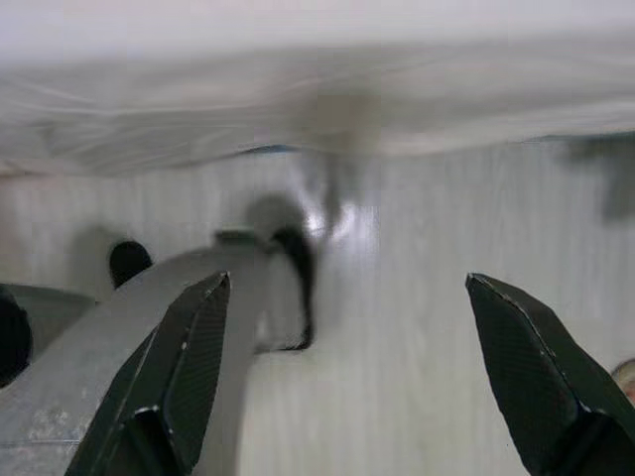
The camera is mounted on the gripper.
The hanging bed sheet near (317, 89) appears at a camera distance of 0.189 m.
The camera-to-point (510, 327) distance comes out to 0.090 m.
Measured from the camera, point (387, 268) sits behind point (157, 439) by 0.539 m.
